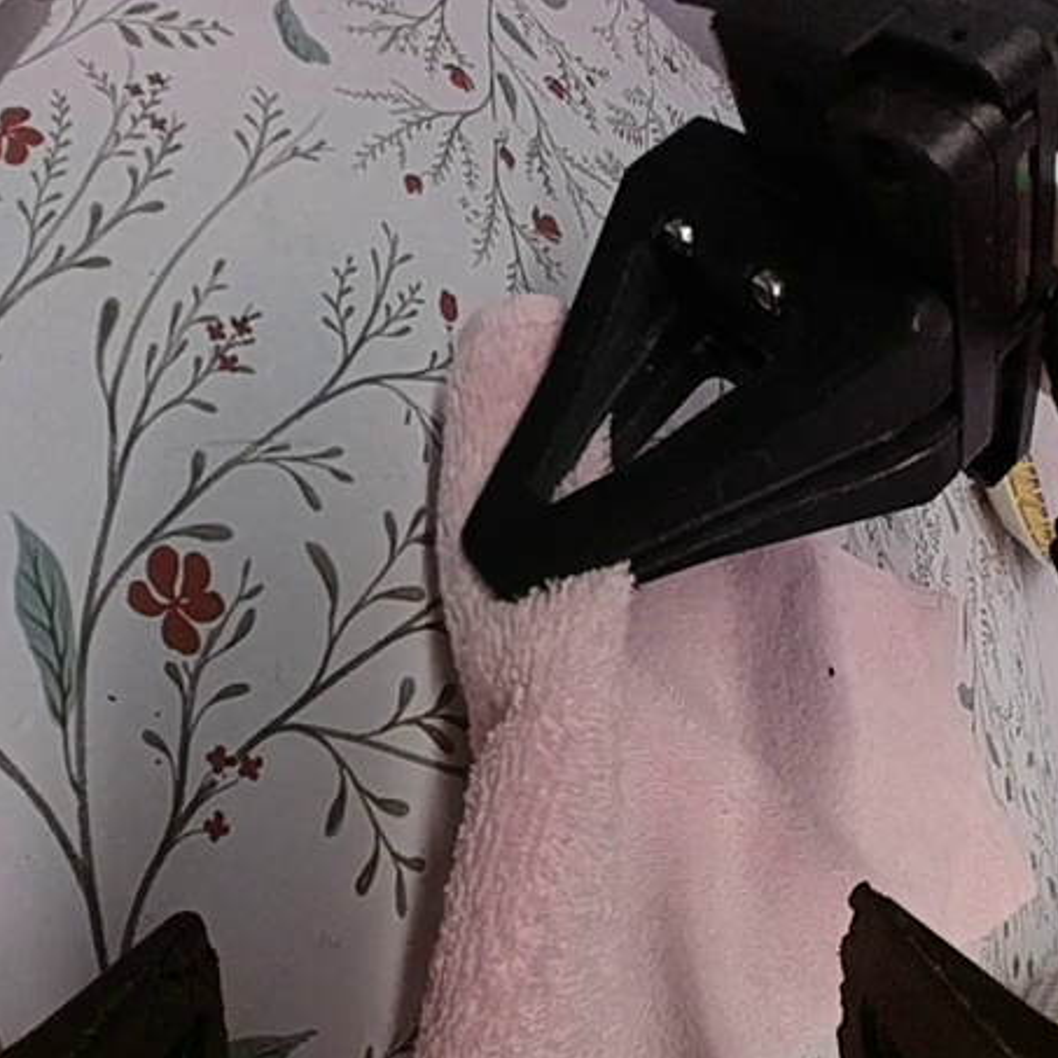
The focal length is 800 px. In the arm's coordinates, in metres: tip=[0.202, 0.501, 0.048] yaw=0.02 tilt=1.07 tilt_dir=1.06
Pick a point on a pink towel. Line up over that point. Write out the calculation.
Pink towel: at (722, 743)
Where the gripper would land: (445, 949)
Gap right in the picture ≈ 0.089 m
Gap up in the picture ≈ 0.041 m
Picture right, in the arm's axes = (cos(yaw), sin(yaw)) = (cos(0.02), sin(0.02)) = (1.000, 0.020)
Picture up, in the arm's axes = (-sin(yaw), cos(yaw)) = (-0.020, 1.000)
Move = gap right * picture right + gap up * picture up = 0.089 * (1.000, 0.020) + 0.041 * (-0.020, 1.000) = (0.088, 0.043) m
New position = tip + move = (0.202, 0.501) + (0.088, 0.043) = (0.290, 0.544) m
Distance to move = sqrt(0.088^2 + 0.043^2) = 0.098 m
Already lined up (within 0.02 m)? 0.098 >= 0.02, so no
